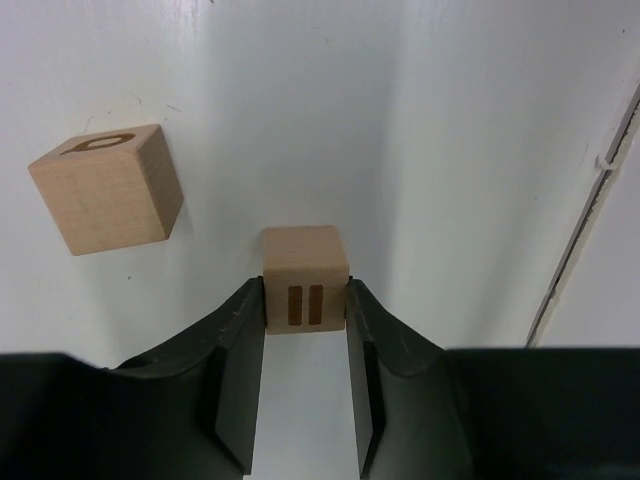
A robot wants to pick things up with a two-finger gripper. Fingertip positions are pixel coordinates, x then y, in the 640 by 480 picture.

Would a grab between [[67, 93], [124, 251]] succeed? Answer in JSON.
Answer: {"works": true}

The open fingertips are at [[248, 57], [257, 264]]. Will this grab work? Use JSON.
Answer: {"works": false, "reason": "misses"}

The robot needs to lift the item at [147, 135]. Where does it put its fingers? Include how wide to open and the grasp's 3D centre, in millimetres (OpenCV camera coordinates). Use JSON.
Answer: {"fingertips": [[103, 55], [147, 270]], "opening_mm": 75, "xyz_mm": [-66, -21, 131]}

